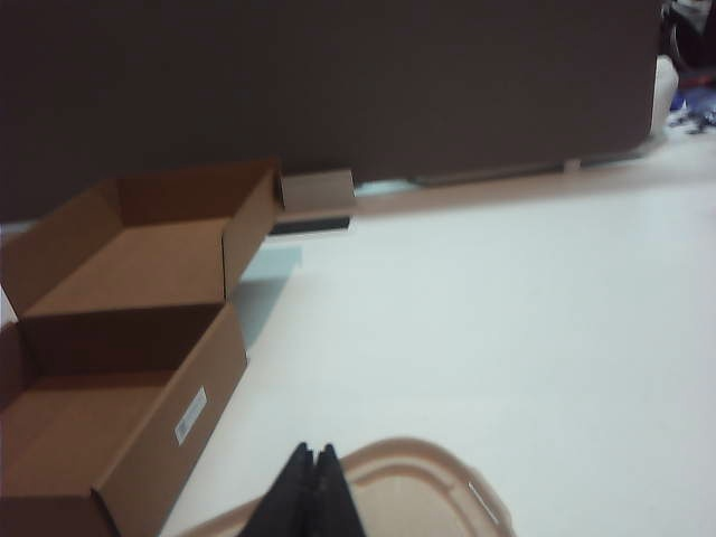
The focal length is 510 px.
Does the gap between the lens and the low grey block at (316, 190) exceed 1.4 meters?

no

Depth order question: does the spot at pixel (65, 55) come after the lid at (414, 492) going away from the camera?

yes

Compare the spot at pixel (177, 224) with the spot at pixel (11, 515): which one is closer to the camera?

spot at pixel (11, 515)

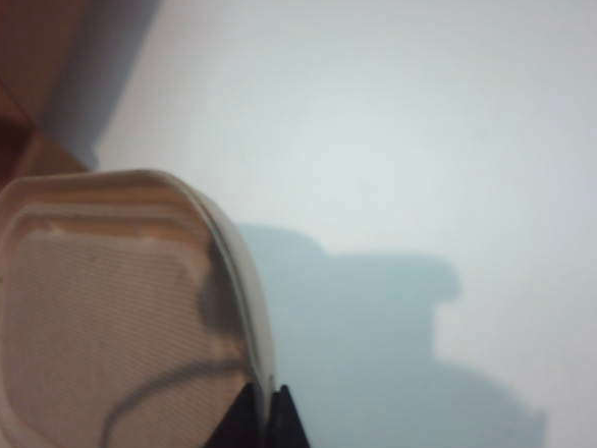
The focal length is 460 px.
Does the gap between the lens and the spot at pixel (153, 106) exceed 0.14 meters?

yes

Depth order question: does the spot at pixel (205, 117) come after the spot at pixel (420, 293) going away from the camera?

yes

Compare the spot at pixel (449, 11) with the spot at pixel (354, 352): which one is closer to the camera?

spot at pixel (354, 352)

